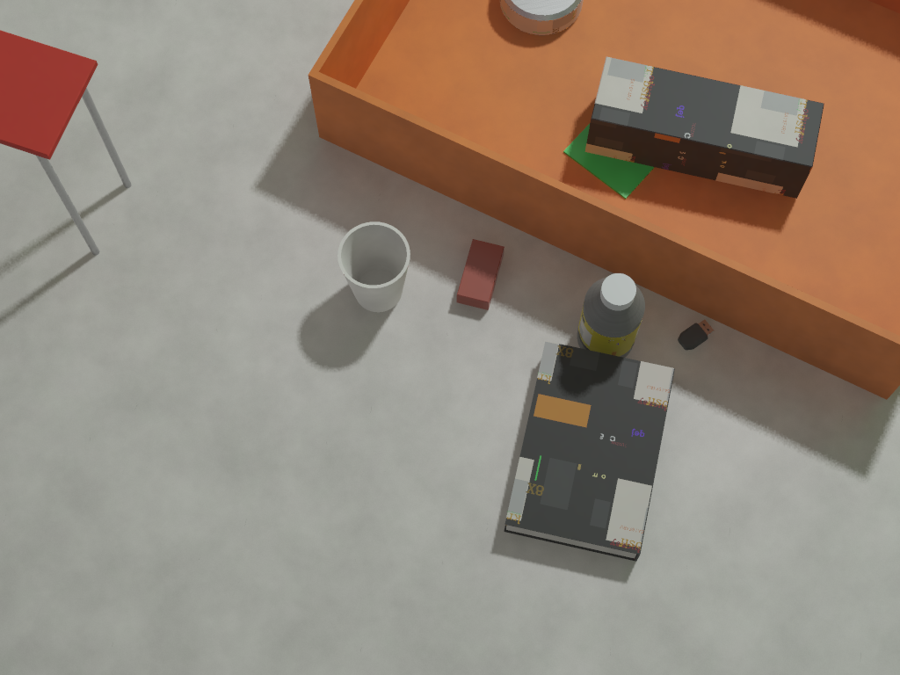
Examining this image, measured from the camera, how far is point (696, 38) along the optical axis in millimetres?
1490

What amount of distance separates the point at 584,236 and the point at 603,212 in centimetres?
6.7

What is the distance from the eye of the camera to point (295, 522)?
1.320 metres

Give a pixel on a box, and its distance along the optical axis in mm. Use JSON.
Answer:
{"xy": [704, 127], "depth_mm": 1375}

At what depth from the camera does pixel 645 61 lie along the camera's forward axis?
1481 mm

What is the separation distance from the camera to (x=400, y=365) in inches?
54.02

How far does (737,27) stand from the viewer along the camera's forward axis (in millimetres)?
1494

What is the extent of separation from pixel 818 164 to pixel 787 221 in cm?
7.1

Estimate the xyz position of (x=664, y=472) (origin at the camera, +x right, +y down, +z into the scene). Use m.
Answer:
(0.195, 0.123, 1.335)

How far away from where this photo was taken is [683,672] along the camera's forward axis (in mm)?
1273

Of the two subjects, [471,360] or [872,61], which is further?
[872,61]

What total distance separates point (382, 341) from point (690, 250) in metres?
0.300

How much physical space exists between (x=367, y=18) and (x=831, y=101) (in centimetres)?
46.9

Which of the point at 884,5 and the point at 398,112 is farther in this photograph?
the point at 884,5

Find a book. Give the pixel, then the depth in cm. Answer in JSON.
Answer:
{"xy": [590, 451], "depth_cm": 131.2}

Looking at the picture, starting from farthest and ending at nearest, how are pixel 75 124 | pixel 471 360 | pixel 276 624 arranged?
pixel 75 124 → pixel 471 360 → pixel 276 624

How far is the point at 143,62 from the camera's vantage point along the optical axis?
4.874ft

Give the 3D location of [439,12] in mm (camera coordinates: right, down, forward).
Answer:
(-10, -332, 1502)

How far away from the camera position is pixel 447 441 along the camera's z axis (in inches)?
53.00
